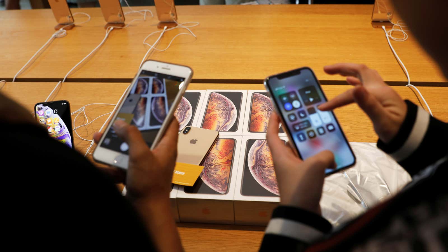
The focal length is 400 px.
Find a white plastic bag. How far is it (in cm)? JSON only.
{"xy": [361, 184], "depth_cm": 60.0}
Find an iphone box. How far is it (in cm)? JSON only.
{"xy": [212, 185], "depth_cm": 59.2}
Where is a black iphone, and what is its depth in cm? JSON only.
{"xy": [307, 116], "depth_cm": 55.9}
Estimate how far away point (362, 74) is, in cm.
56.8
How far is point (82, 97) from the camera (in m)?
0.82
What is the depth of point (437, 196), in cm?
28.8
